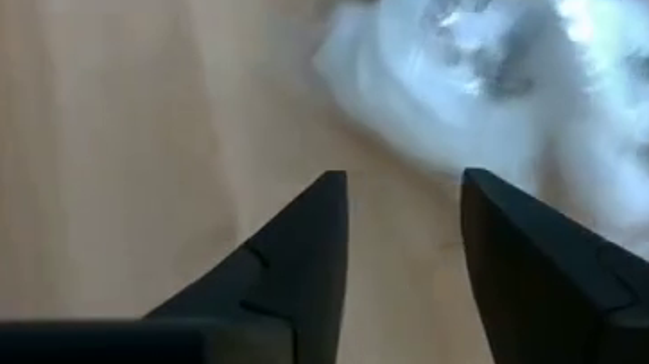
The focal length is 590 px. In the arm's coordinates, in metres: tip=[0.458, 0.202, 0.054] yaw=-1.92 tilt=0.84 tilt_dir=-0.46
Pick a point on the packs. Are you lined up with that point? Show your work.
Packs: at (509, 68)
Going straight down, the gripper lands at: (374, 266)
Error right in the picture ≈ 0.036 m
Error up in the picture ≈ 0.051 m
Picture right, in the arm's axes = (cos(yaw), sin(yaw)) = (cos(-1.92), sin(-1.92)) = (-0.342, -0.940)
Picture up, in the arm's axes = (-sin(yaw), cos(yaw)) = (0.940, -0.342)
Move = error right × picture right + error up × picture up = 0.036 × (-0.342, -0.940) + 0.051 × (0.940, -0.342) = (0.036, -0.051) m
New position = tip + move = (0.458, 0.202) + (0.036, -0.051) = (0.494, 0.151) m
Distance to move = √(0.036² + (-0.051)²) = 0.062 m
Lined up (within 0.02 m)? 0.062 ≥ 0.02, so no
